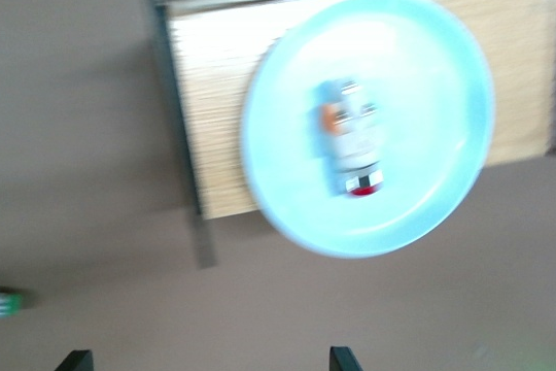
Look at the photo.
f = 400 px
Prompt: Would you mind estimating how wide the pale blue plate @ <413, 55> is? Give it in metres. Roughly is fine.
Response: Around 0.19 metres.

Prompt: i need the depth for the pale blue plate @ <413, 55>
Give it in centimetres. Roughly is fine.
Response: Around 29 centimetres.

